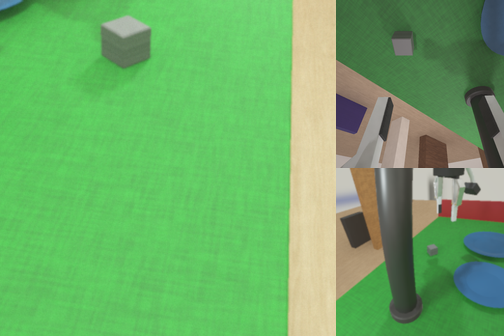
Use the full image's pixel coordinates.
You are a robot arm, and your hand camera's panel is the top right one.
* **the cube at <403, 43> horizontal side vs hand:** left
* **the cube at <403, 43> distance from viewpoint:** 22 centimeters
